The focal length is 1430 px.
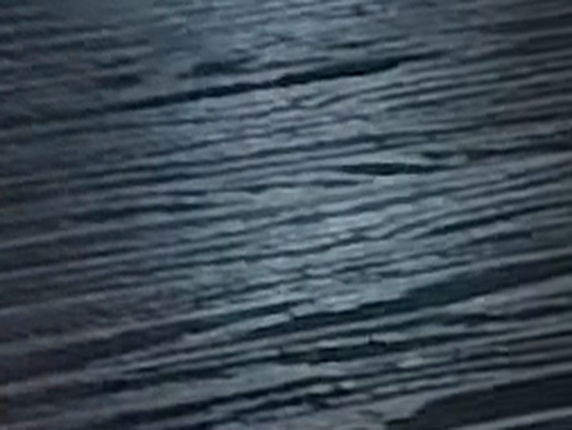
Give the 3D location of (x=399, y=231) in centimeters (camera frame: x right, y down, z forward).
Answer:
(4.7, 0.7, 59.9)

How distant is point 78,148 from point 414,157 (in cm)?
15.5

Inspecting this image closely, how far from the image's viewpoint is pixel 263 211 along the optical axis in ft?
2.038

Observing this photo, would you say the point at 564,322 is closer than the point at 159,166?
Yes

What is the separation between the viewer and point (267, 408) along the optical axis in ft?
1.717

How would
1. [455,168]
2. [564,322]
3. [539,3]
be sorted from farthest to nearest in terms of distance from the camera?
[539,3], [455,168], [564,322]

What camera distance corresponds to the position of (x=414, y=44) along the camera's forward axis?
2.361 ft

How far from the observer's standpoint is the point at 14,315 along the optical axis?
581 millimetres

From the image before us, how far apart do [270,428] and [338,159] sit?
17.0 cm

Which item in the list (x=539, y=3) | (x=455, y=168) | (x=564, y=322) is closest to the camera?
(x=564, y=322)

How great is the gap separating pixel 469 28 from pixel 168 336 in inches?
10.14

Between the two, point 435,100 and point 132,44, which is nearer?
point 435,100

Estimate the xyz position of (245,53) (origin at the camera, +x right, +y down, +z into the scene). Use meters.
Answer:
(-0.021, -0.083, 0.736)

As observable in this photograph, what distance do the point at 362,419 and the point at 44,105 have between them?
0.281 m

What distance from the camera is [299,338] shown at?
552mm

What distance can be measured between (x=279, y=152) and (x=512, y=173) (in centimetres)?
10.8

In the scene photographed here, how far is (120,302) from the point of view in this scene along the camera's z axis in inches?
22.90

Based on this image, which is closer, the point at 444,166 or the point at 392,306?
the point at 392,306

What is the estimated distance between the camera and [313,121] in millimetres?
678

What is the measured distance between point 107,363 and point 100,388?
12 mm

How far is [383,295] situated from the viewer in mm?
568

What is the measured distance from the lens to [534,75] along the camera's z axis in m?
0.679

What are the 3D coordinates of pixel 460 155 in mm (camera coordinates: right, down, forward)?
(78, -27, 641)
